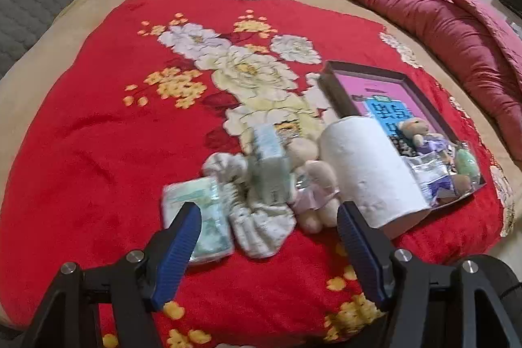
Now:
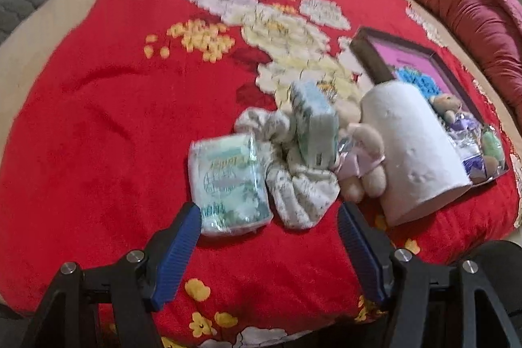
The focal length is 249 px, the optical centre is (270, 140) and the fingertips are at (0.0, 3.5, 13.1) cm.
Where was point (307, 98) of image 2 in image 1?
[262, 142]
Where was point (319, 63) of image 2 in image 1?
[285, 102]
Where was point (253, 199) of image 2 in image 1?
[215, 234]
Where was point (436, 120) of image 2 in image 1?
[393, 150]
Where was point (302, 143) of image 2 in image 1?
[258, 184]
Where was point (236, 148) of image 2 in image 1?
[201, 190]
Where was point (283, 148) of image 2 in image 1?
[244, 188]
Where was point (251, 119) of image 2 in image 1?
[215, 163]
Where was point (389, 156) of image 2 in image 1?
[343, 189]
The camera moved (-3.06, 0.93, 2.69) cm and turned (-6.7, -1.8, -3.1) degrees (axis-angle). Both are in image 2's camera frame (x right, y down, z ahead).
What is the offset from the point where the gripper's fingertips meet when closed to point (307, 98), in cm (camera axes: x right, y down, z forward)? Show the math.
Match in image 1: (262, 142)
Lens distortion: small
Corrected for the turn = (262, 142) rotated by (6.7, 1.8, 3.1) degrees = (271, 113)
Shift in x = 271 - 307 = -36 px
Pixels from centre = 271 - 270 = 1 px
Depth = (focal length * move right - pixels from centre * move ahead) / shift = (249 * (-3.06) - 1 * 2.69) / (-36) = (-761.94 - 2.69) / (-36) = -764.63 / (-36) = 21.2 cm
Right of the camera = (x - centre x) * depth / focal length = (307 - 270) * 21.2 / 249 = 3.2 cm
Down from the camera = (y - centre y) * depth / focal length = (98 - 140) * 21.2 / 249 = -3.6 cm
Offset = (right, down, depth) - fingertips = (3.2, -3.6, 21.2) - (0.0, 3.5, 13.1) = (3.2, -7.1, 8.1) cm
Between the fingers? no
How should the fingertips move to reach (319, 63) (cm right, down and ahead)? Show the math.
Match in image 1: (285, 102)
Lens distortion: too large to triangulate
Depth ~ 32.3 cm
Right of the camera ~ 6.7 cm
Down from the camera ~ -10.5 cm
Offset = (right, down, depth) - fingertips = (6.7, -10.5, 32.3) - (0.0, 3.5, 13.1) = (6.7, -14.0, 19.2) cm
Between the fingers? no
